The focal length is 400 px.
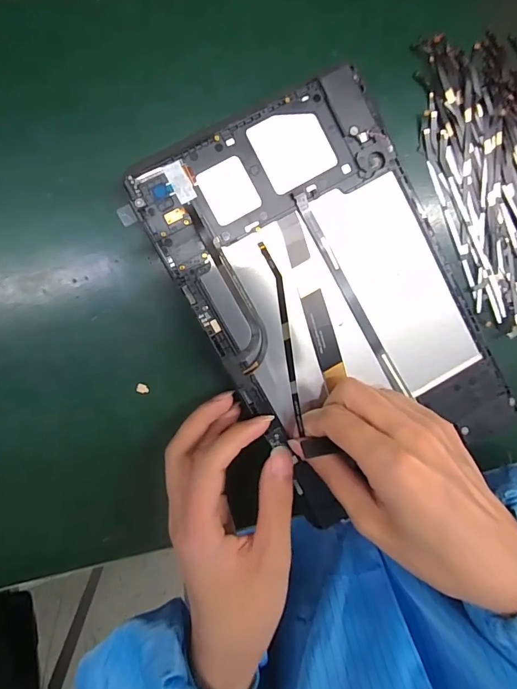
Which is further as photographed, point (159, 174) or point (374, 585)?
point (374, 585)

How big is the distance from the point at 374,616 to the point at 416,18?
37.6 cm

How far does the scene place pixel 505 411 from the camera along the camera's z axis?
0.27 m

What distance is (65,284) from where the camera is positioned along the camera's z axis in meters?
0.23

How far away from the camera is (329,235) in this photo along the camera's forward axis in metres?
0.23

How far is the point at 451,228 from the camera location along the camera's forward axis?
0.886 feet

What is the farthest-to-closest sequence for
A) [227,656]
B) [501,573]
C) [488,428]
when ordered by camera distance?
[488,428], [227,656], [501,573]

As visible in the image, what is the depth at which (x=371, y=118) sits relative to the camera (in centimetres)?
22.1

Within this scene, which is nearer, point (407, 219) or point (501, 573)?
point (501, 573)

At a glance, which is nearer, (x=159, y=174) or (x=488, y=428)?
(x=159, y=174)

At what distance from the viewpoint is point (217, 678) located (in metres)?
0.23

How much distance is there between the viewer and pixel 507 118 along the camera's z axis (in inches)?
10.31

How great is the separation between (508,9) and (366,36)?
0.11 meters

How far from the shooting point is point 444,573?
20.3cm

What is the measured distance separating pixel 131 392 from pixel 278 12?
0.26 metres

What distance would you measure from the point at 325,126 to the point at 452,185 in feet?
0.34

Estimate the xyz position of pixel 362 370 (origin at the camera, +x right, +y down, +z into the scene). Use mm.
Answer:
(63, 14, 252)

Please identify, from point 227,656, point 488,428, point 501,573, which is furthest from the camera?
point 488,428

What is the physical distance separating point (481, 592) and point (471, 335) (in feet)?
0.45

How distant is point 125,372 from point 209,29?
0.22 m

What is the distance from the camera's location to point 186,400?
260mm

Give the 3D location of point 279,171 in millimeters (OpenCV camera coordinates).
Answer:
(11, -102, 221)

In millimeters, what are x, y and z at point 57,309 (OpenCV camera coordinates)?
(-125, -23, 236)
